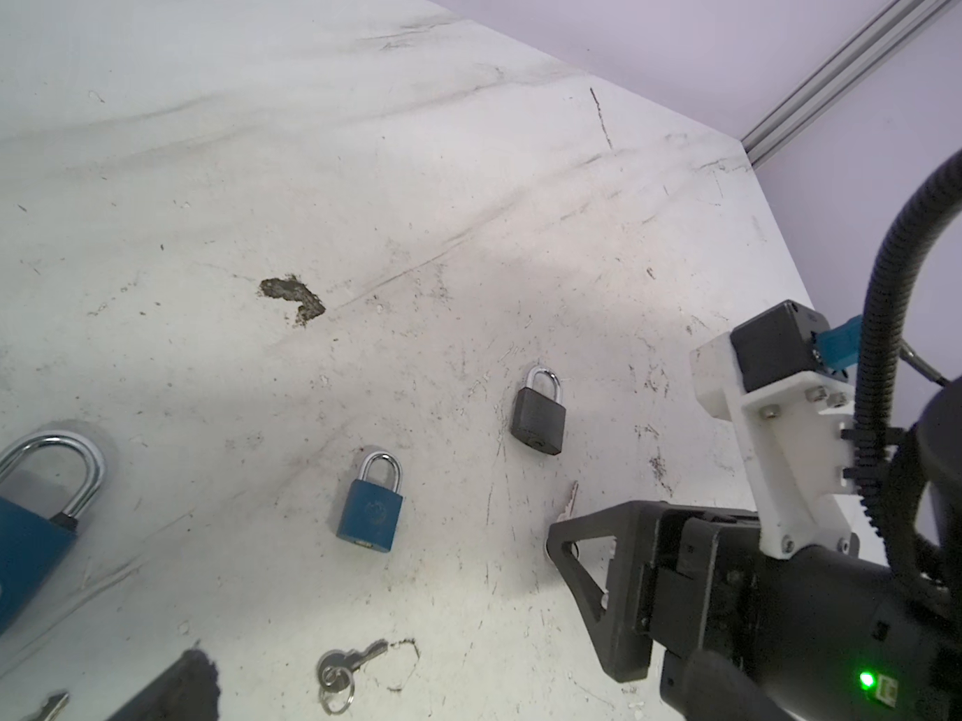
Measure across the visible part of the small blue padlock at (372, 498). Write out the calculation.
Physical span ≈ 2.4 cm
Edge pixels: (349, 491), (400, 506)
Span in pixels = √((400 − 349)² + (506 − 491)²) = 53 px
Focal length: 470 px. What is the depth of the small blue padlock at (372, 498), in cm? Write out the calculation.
Depth = focal length × physical span / span in pixels = 470 × 2.4 / 53 = 21.3 cm
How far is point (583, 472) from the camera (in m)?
0.292
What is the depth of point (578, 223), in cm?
37.8
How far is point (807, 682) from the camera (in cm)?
15.4
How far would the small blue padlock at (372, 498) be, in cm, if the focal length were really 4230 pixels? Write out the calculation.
Depth = focal length × physical span / span in pixels = 4230 × 2.4 / 53 = 191.5 cm
